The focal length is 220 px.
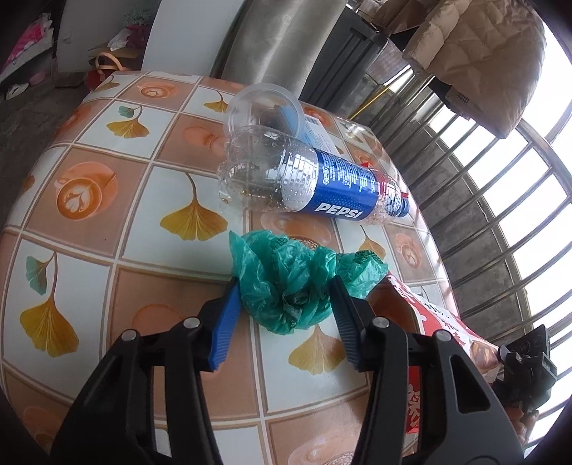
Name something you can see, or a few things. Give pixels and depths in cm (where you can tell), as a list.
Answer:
- snack bag (440, 318)
- quilted coat (476, 54)
- barred window (502, 211)
- empty Pepsi bottle (315, 175): 16.5 cm
- tiled-pattern table (89, 200)
- clear plastic cup (265, 107)

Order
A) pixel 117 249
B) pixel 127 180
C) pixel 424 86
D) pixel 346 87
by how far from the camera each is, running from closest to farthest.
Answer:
pixel 117 249
pixel 127 180
pixel 346 87
pixel 424 86

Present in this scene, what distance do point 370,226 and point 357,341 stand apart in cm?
22.4

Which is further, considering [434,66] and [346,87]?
[346,87]

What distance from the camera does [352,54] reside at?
1.981ft

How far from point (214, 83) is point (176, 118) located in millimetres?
149

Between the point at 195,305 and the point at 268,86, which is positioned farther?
the point at 268,86

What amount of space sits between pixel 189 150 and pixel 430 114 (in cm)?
143.8

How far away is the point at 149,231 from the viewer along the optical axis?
0.443 ft

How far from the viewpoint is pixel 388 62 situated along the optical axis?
878 millimetres

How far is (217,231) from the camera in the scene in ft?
0.538

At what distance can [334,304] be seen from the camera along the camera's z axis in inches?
4.06

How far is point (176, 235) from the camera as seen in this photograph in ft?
0.475

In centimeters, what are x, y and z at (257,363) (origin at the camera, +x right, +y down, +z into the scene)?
(-1.9, 8.7, 12.2)

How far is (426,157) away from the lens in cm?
103.1

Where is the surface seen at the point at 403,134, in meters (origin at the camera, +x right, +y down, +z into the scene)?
(0.765, -0.615, 1.206)

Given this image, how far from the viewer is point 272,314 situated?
11.4 cm

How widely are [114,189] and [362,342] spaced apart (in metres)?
0.190
